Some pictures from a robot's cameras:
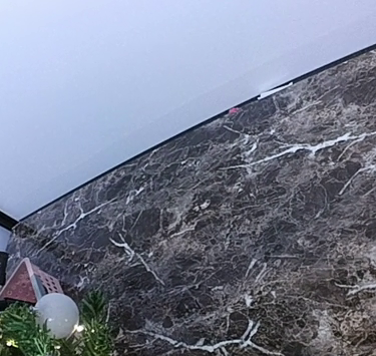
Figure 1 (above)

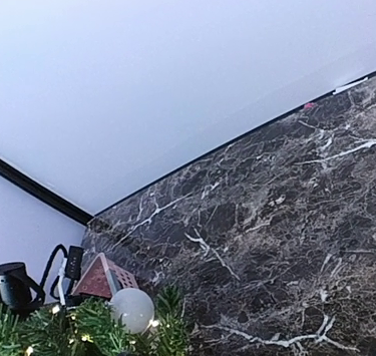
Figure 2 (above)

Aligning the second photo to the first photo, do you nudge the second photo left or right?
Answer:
Left.
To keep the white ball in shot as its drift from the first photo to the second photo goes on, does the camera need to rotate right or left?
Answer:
Right.
